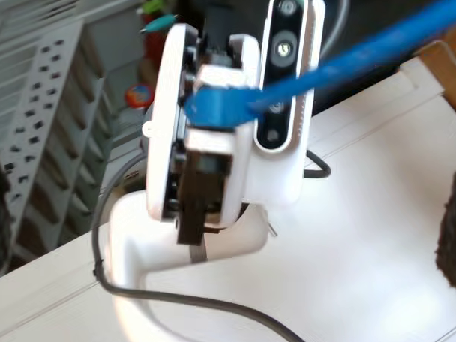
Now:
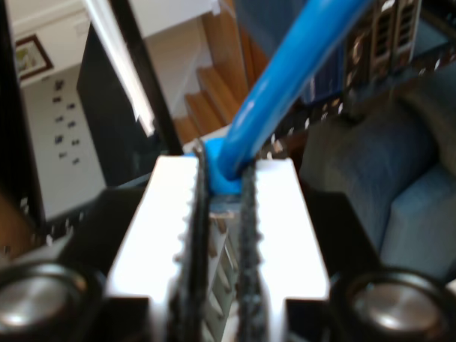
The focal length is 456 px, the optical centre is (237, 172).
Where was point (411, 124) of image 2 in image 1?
out of view
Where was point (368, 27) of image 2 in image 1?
out of view
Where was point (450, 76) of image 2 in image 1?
out of view
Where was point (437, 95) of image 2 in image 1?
out of view
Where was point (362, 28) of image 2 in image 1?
out of view
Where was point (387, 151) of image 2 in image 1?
out of view
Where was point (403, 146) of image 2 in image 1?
out of view
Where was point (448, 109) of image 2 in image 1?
out of view
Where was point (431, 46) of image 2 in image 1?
out of view
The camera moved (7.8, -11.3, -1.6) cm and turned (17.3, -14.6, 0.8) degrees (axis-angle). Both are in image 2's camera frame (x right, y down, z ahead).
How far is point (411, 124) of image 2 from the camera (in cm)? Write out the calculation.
Same point in image 1: out of view, so can't triangulate
Estimated depth ~ 109.9 cm
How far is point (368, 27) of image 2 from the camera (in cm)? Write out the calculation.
Same point in image 1: out of view, so can't triangulate
Estimated depth ~ 45.8 cm
